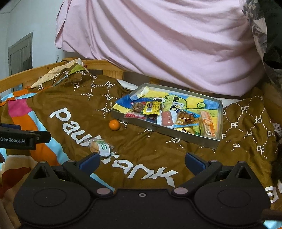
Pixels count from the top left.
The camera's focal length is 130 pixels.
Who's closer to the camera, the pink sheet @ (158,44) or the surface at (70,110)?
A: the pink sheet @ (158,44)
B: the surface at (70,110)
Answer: B
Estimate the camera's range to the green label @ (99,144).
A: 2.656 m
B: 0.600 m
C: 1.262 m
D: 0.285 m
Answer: D
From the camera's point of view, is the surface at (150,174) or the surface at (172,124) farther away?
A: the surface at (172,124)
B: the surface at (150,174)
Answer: A
